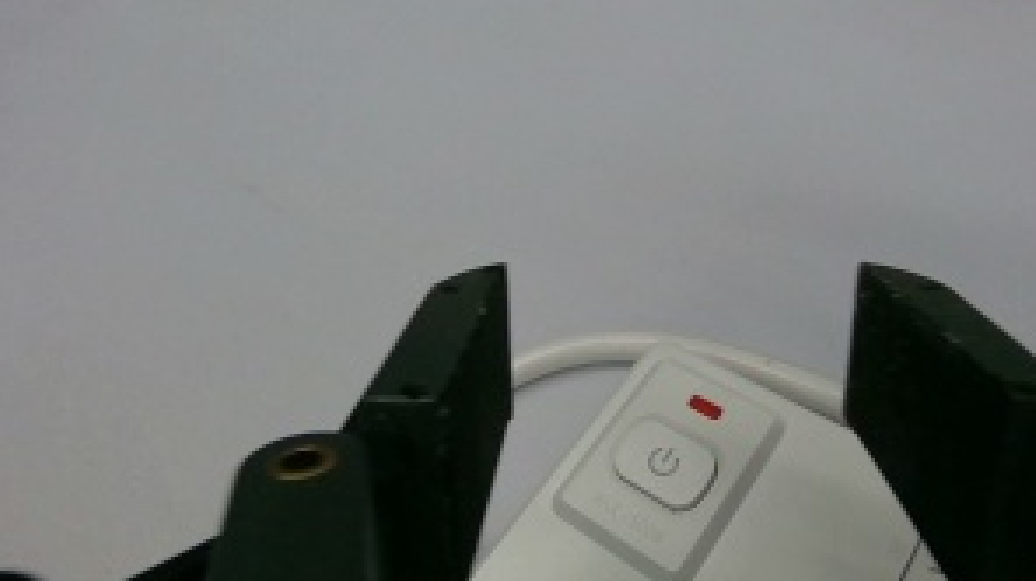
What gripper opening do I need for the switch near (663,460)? ~1.2 cm
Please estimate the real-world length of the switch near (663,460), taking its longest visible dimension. ~1.8 cm
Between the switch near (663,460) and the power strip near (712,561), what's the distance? ~2.0 cm
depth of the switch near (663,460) ~14.0 cm
